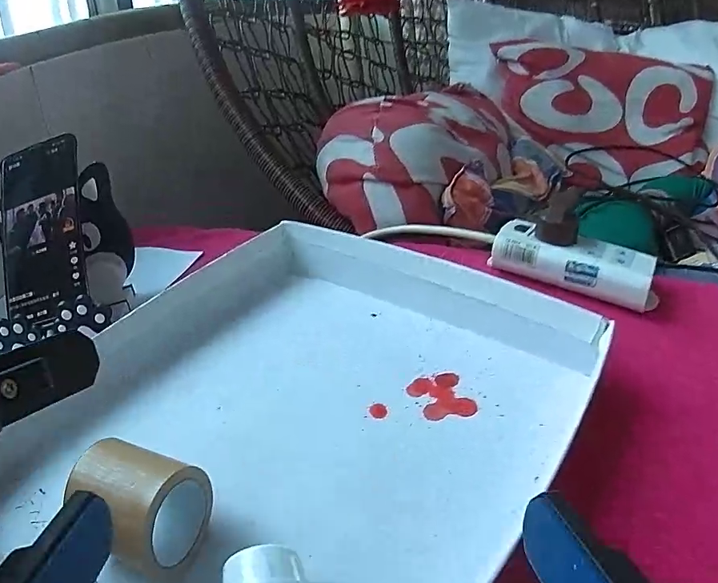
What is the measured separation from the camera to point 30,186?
1.065 ft

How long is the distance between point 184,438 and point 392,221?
10.44 inches

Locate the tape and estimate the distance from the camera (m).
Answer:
(138,500), 0.161 m

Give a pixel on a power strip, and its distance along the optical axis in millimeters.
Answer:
[571, 264], 327 millimeters

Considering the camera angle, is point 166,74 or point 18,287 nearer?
point 18,287

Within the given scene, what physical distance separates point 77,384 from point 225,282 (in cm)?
22.2

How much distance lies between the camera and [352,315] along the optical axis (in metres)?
0.33

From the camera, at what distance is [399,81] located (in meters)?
0.75

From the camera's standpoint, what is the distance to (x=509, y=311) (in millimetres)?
286

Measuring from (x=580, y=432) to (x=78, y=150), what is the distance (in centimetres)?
57.4

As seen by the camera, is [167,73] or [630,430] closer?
[630,430]

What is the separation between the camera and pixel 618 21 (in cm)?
76.6

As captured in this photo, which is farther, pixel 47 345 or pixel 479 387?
pixel 479 387

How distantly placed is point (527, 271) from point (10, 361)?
0.33m

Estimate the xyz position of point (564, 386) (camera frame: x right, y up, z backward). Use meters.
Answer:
(0.118, -0.051, -0.260)

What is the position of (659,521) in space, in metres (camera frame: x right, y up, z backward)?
(0.142, -0.100, -0.178)

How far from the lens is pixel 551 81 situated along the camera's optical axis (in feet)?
2.22

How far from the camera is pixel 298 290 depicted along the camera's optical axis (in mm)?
365

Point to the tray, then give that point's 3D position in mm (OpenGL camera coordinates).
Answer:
[578,337], at (125, -23, -261)

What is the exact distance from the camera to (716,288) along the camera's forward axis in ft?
1.07
